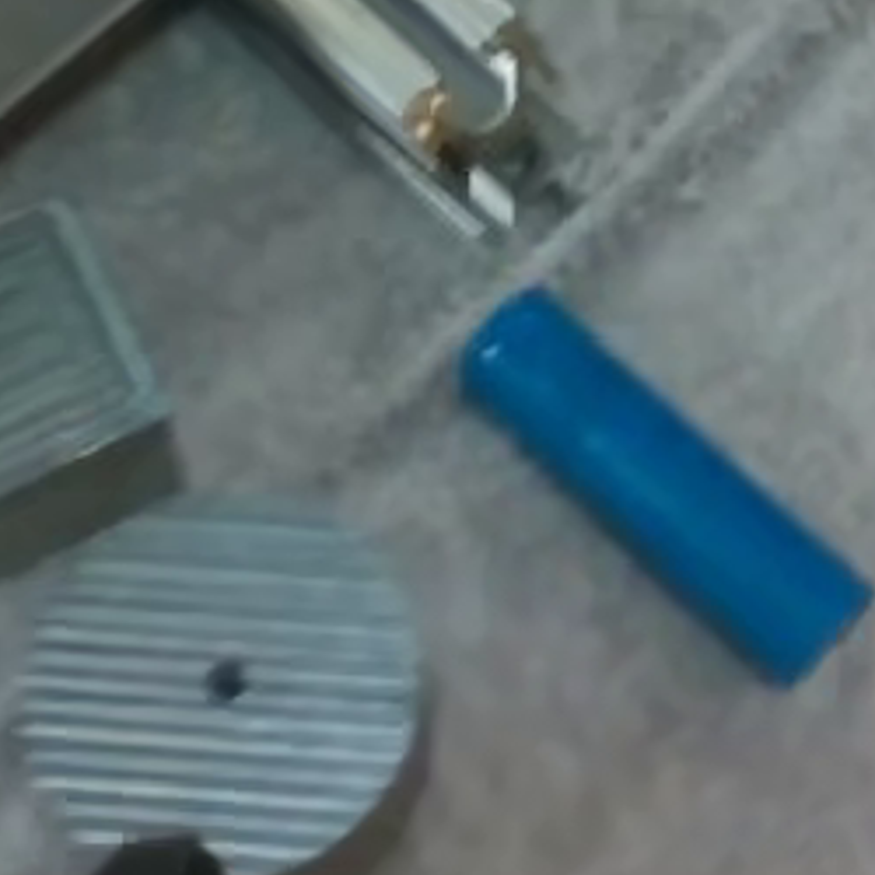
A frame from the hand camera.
In a top-to-bottom list of what's in the photo, would the blue cylinder at [712, 537] be placed after the round ribbed disc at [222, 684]?
a) yes
b) no
b) no
Which would survive longer if the image were gradually cropped from the right: the round ribbed disc or the blue cylinder at [712, 537]?
a) the blue cylinder
b) the round ribbed disc
b) the round ribbed disc
Cutting away the image from the top down, is the round ribbed disc gone before the blue cylinder at [712, 537]?
a) yes
b) no
b) no
Of the two ends of the x-interval covering the round ribbed disc and the blue cylinder at [712, 537], which, left or right, is set by the blue cylinder at [712, 537]?
a) left
b) right
b) right
